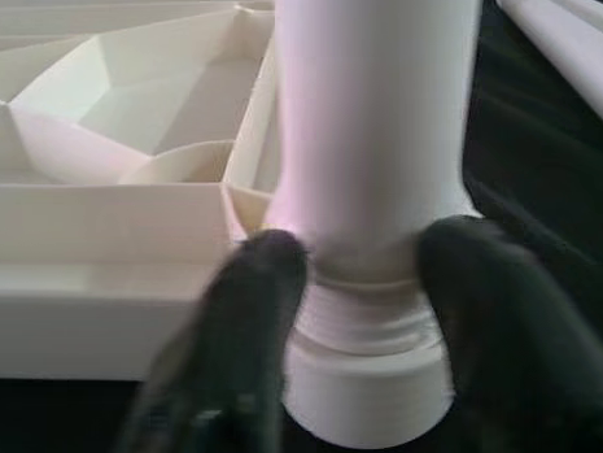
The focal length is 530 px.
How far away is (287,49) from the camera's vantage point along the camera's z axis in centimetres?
8.6

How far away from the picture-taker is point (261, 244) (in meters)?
0.085

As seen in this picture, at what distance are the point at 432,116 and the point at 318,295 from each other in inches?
1.60

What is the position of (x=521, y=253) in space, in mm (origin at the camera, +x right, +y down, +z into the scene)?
(34, 4, 80)

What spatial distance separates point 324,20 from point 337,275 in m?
0.047

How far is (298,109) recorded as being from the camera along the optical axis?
0.292ft

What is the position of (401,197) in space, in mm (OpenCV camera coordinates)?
(18, -5, 93)

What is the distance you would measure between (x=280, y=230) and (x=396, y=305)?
0.028m

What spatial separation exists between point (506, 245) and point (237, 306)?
4.2 cm

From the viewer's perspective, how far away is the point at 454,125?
0.105 meters

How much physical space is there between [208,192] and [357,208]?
0.049m

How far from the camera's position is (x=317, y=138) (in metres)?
0.088

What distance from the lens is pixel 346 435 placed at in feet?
0.395

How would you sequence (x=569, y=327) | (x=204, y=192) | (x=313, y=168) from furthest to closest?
(x=204, y=192)
(x=313, y=168)
(x=569, y=327)

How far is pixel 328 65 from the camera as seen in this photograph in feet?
0.263

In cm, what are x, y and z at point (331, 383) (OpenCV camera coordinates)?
(0.6, 3.3, 11.3)

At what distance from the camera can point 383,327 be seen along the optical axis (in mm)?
106

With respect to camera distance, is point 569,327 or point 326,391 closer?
point 569,327

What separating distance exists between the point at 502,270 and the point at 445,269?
10mm

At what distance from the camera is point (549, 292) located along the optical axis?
0.230ft

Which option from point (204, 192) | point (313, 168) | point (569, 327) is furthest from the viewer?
point (204, 192)

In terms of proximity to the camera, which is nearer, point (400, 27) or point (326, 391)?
point (400, 27)
